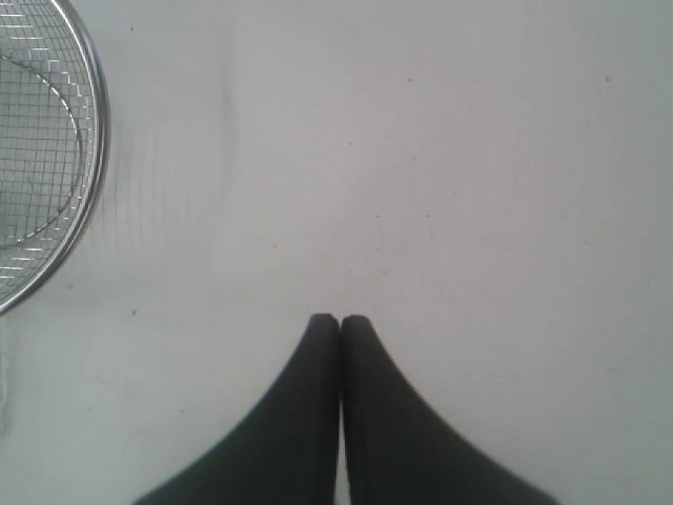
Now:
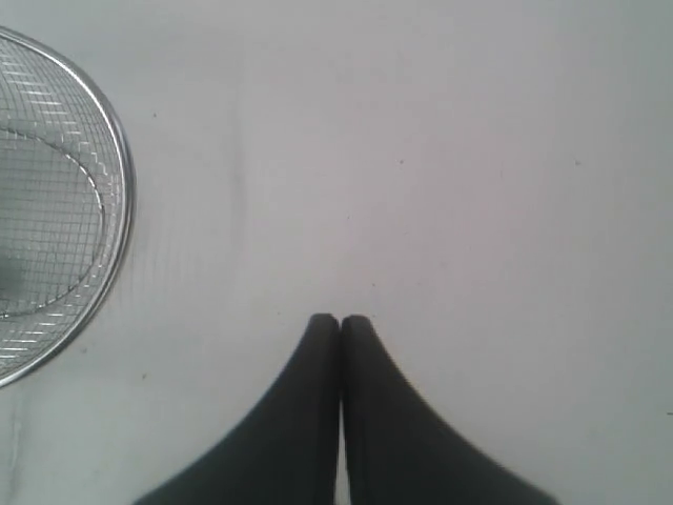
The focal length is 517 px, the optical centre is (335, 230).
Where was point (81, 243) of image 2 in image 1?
[58, 172]
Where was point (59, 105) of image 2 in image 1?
[23, 18]
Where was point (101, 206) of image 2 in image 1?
[77, 132]
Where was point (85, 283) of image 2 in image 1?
[65, 215]
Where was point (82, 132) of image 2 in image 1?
[51, 48]
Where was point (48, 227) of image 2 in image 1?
[22, 155]
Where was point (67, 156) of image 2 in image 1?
[37, 76]
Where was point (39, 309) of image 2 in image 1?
[18, 244]
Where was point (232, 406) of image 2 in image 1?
[226, 342]
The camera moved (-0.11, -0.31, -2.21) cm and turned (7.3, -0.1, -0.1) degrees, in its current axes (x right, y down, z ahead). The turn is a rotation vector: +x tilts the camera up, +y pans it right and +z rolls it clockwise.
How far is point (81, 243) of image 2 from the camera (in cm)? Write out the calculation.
Match in image 1: (58, 172)
Lens distortion: small
Without the rotation = (58, 172) rotated by (-7.3, 0.1, 0.1) degrees = (61, 238)
Shift in x = 61 - 81 = -20 px
Pixels from centre = 61 - 335 = -274 px
Depth = (focal length · move right - pixels from centre · move ahead) / shift = (517 · (-0.11) - (-274) · (-2.21)) / (-20) = (-56.87 - 605.54) / (-20) = -662.41 / (-20) = 33.1 cm
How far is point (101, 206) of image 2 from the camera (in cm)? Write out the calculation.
Match in image 1: (77, 132)
Lens distortion: small
Without the rotation = (77, 132) rotated by (-7.3, 0.1, 0.1) degrees = (82, 199)
Shift in x = 82 - 101 = -19 px
Pixels from centre = 82 - 335 = -253 px
Depth = (focal length · move right - pixels from centre · move ahead) / shift = (517 · (-0.11) - (-253) · (-2.21)) / (-19) = (-56.87 - 559.13) / (-19) = -616 / (-19) = 32.4 cm
